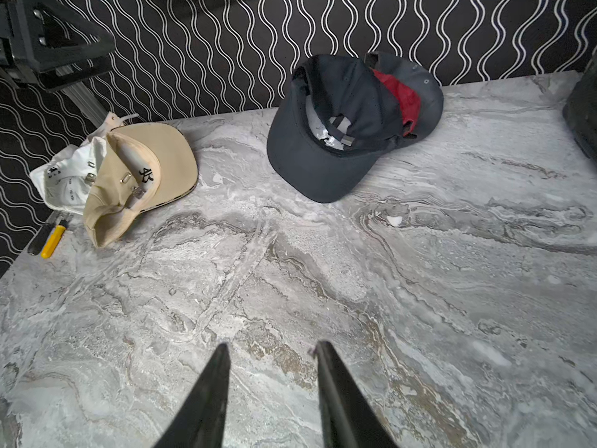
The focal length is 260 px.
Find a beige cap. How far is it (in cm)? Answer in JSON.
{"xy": [147, 174], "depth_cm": 59.0}
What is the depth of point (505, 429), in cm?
25.0
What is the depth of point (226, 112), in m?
0.74
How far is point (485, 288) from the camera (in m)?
0.32
